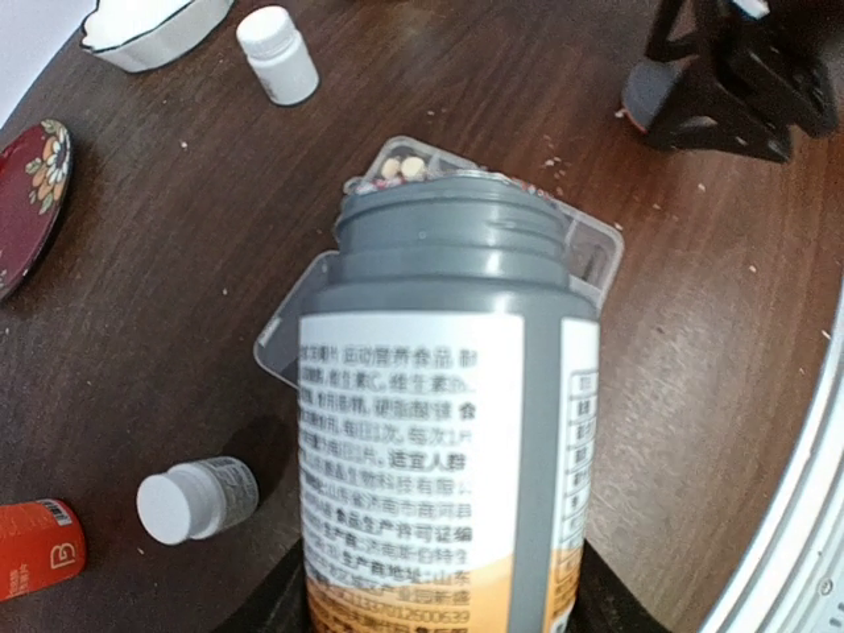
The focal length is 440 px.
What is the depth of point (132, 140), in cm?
24.6
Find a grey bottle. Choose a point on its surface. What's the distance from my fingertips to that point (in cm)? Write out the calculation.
Where the fingertips would meet: at (438, 560), depth ~ 9.3 cm
Grey bottle: at (442, 396), depth ~ 5.3 cm
Forward = object depth - fingertip depth = 5.3 - 9.3 = -4.0 cm
Right of the fingertips ~ 0.0 cm
Down from the fingertips ~ -4.5 cm
Total distance = sqrt(forward**2 + right**2 + down**2) = sqrt((-4.0)**2 + 0.0**2 + (-4.5)**2) = 6.0 cm
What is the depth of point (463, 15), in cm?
24.6
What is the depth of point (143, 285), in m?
0.224
